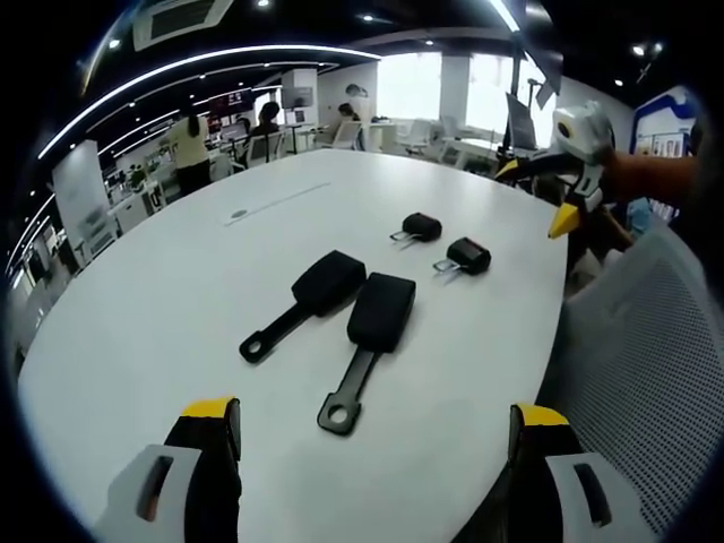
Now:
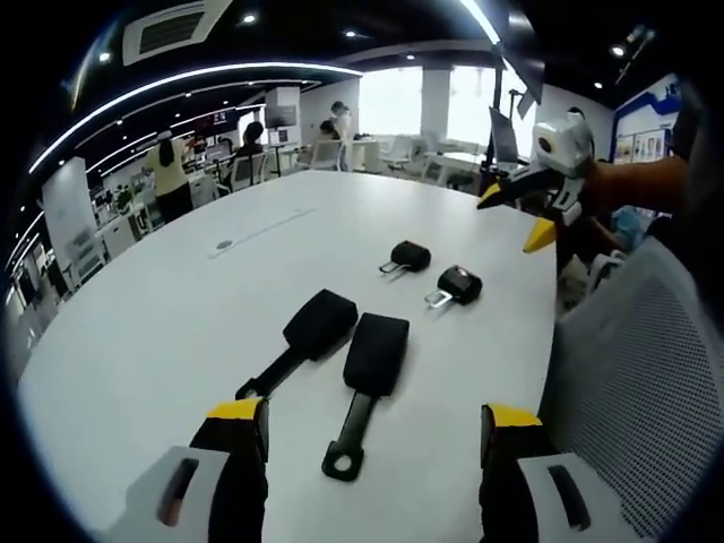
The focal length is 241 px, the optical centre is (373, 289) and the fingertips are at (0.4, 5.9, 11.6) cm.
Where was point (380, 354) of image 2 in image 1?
[385, 309]
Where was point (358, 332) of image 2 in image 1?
[365, 289]
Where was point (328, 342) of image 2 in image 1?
[335, 300]
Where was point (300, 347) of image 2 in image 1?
[307, 304]
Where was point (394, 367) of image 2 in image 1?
[398, 325]
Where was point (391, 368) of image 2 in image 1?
[395, 326]
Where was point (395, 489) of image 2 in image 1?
[390, 447]
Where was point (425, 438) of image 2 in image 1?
[426, 397]
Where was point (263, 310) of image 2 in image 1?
[273, 271]
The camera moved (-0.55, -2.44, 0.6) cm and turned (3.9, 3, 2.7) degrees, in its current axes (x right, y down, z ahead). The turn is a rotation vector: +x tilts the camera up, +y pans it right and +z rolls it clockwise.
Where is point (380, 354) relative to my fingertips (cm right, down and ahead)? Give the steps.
Match in image 1: (385, 309)
Lens distortion: small
Without the rotation = (385, 309) rotated by (-3.9, -3, -2.7) degrees = (374, 325)
Parallax in y = 325 - 354 = -29 px
Pixels from centre = 325 - 289 = 36 px
Depth = (focal length · move down - pixels from centre · move ahead) / parallax = (241 · (-2.44) - 36 · 0.6) / (-29) = (-588.04 - 21.6) / (-29) = -609.64 / (-29) = 21.0 cm
Right of the camera = (x - centre x) · depth / focal length = (380 - 373) · 21.0 / 241 = 0.6 cm
Down from the camera = (y - centre y) · depth / focal length = (354 - 289) · 21.0 / 241 = 5.7 cm
From the fingertips = (right, down, depth) - fingertips = (0.6, 5.7, 21.0) - (0.4, 5.9, 11.6) = (0.2, -0.2, 9.4) cm
Between the fingers? no
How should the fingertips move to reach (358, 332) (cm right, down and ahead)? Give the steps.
Match in image 1: (365, 289)
Lens distortion: small
Without the rotation = (365, 289) rotated by (-3.9, -3, -2.7) degrees = (353, 306)
Parallax in y = 306 - 332 = -26 px
Pixels from centre = 306 - 289 = 17 px
Depth = (focal length · move down - pixels from centre · move ahead) / parallax = (241 · (-2.44) - 17 · 0.6) / (-26) = (-588.04 - 10.2) / (-26) = -598.24 / (-26) = 23.0 cm
Right of the camera = (x - centre x) · depth / focal length = (358 - 373) · 23.0 / 241 = -1.4 cm
Down from the camera = (y - centre y) · depth / focal length = (332 - 289) · 23.0 / 241 = 4.1 cm
From the fingertips = (right, down, depth) - fingertips = (-1.4, 4.1, 23.0) - (0.4, 5.9, 11.6) = (-1.8, -1.8, 11.4) cm
Between the fingers? no
